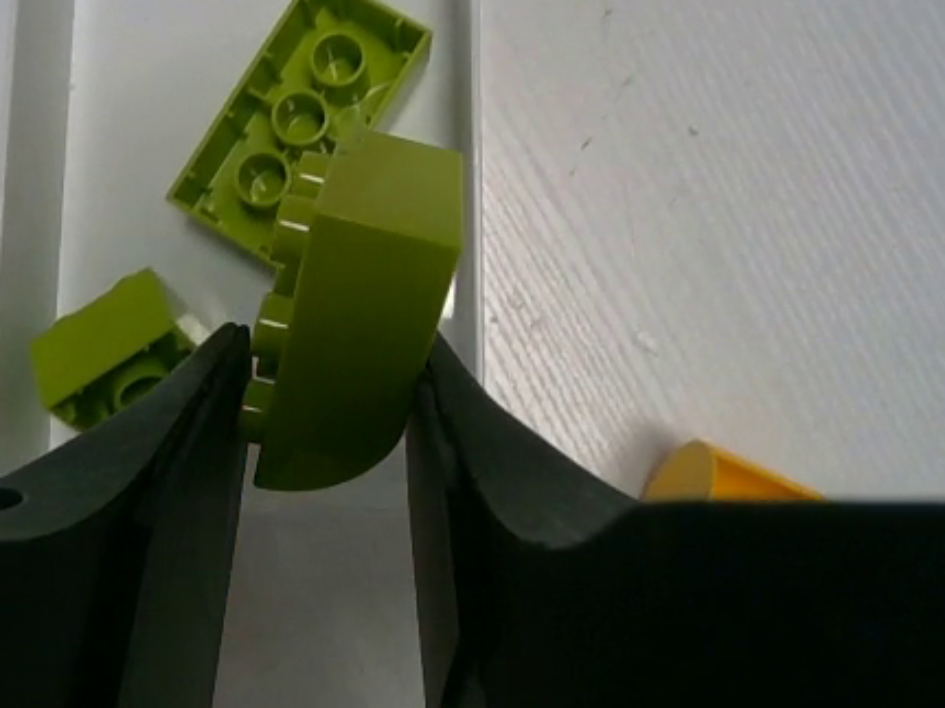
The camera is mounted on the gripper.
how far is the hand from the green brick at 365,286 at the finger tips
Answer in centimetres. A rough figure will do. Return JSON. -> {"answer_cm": 4}
